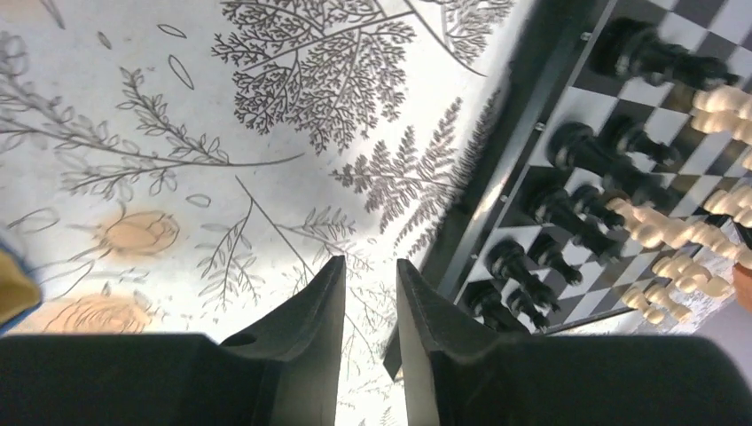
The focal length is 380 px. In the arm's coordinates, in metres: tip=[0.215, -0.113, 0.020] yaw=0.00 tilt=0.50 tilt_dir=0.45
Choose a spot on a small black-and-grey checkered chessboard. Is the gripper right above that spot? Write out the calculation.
Small black-and-grey checkered chessboard: at (706, 26)
Going straight down, the gripper lands at: (358, 244)
Error right in the picture ≈ 0.142 m
Error up in the picture ≈ 0.074 m
Picture right, in the arm's axes = (cos(yaw), sin(yaw)) = (cos(0.00), sin(0.00)) = (1.000, 0.000)
Picture up, in the arm's axes = (-sin(yaw), cos(yaw)) = (0.000, 1.000)
Move = error right * picture right + error up * picture up = 0.142 * (1.000, 0.000) + 0.074 * (0.000, 1.000) = (0.142, 0.074) m
Goal = tip + move = (0.215, -0.113) + (0.142, 0.074) = (0.357, -0.039) m
Distance to move = sqrt(0.142^2 + 0.074^2) = 0.160 m
Lined up (within 0.02 m)? 0.160 >= 0.02, so no
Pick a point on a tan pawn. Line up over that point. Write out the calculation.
Tan pawn: at (633, 297)
Going straight down, the gripper lands at: (358, 244)
Error right in the picture ≈ 0.228 m
Error up in the picture ≈ -0.131 m
Picture right, in the arm's axes = (cos(yaw), sin(yaw)) = (cos(0.00), sin(0.00)) = (1.000, 0.000)
Picture up, in the arm's axes = (-sin(yaw), cos(yaw)) = (0.000, 1.000)
Move = error right * picture right + error up * picture up = 0.228 * (1.000, 0.000) + (-0.131) * (0.000, 1.000) = (0.228, -0.131) m
Goal = tip + move = (0.215, -0.113) + (0.228, -0.131) = (0.443, -0.244) m
Distance to move = sqrt(0.228^2 + (-0.131)^2) = 0.263 m
Lined up before the move (within 0.02 m)? 0.263 >= 0.02, so no
